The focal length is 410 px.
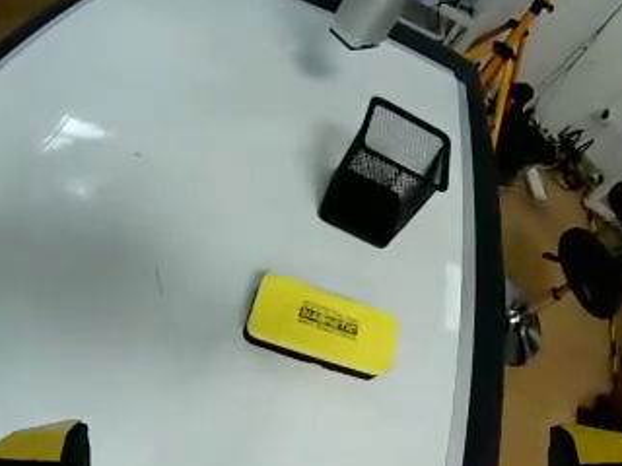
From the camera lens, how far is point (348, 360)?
281 mm

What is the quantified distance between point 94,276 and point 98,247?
0.025m

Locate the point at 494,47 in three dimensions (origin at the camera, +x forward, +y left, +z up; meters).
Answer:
(1.515, -0.784, 0.812)

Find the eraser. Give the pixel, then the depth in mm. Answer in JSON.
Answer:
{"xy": [323, 325], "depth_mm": 287}

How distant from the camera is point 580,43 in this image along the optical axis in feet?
6.335

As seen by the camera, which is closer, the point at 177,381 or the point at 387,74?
the point at 177,381

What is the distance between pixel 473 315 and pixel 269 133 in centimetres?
27.4

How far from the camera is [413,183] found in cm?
30.3

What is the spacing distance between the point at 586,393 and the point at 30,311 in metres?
1.957

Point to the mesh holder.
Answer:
(385, 173)

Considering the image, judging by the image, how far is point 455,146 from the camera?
518 mm

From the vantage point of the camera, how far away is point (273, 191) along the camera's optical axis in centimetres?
37.1

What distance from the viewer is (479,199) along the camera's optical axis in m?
0.474

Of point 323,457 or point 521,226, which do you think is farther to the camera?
point 521,226

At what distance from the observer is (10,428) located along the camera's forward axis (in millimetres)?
195

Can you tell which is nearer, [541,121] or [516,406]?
[516,406]

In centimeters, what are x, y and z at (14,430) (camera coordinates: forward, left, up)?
(19.7, 20.0, -12.8)

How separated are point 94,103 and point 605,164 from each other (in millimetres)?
3278

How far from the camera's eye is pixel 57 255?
10.69 inches
